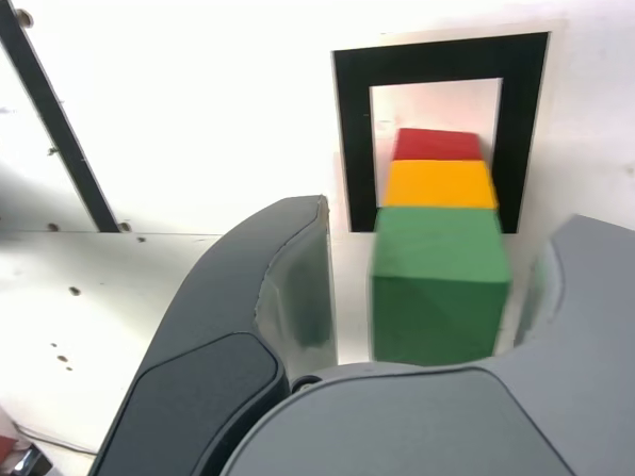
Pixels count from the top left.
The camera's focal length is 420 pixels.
**As seen in the photo, which lies farther from the camera: the spot at pixel x=468, y=58 or the spot at pixel x=36, y=428?**
the spot at pixel x=36, y=428

**is the spot at pixel x=360, y=49 more distant from the lens than the spot at pixel x=70, y=461
(yes/no)**
no

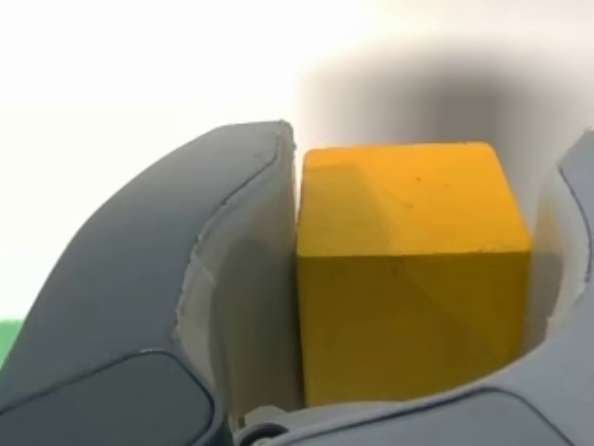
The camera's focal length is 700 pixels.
**is the spot at pixel x=135, y=377 more distant from the lens than the spot at pixel x=115, y=108
(yes/no)**
no

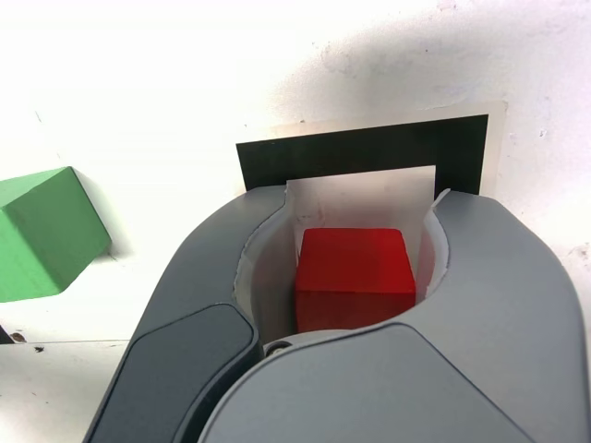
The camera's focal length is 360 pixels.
**is the spot at pixel x=508, y=85 more distant from the lens than the spot at pixel x=32, y=161
(yes/no)**
no

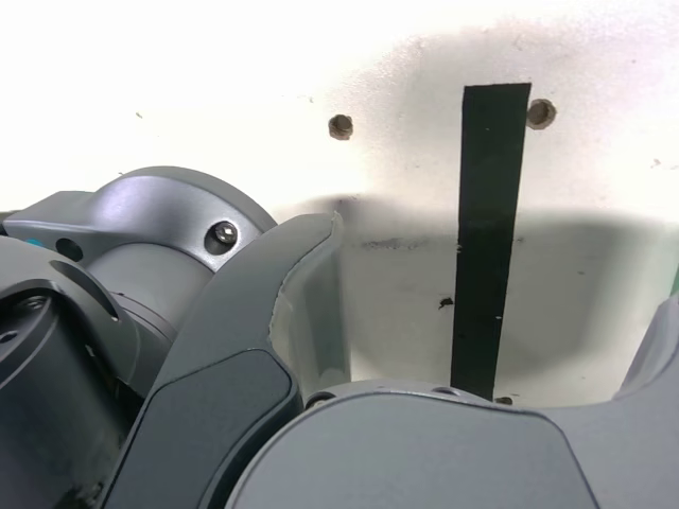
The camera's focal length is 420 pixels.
**is the spot at pixel x=498, y=328 more distant from the lens than the spot at pixel x=123, y=403
(yes/no)**
yes

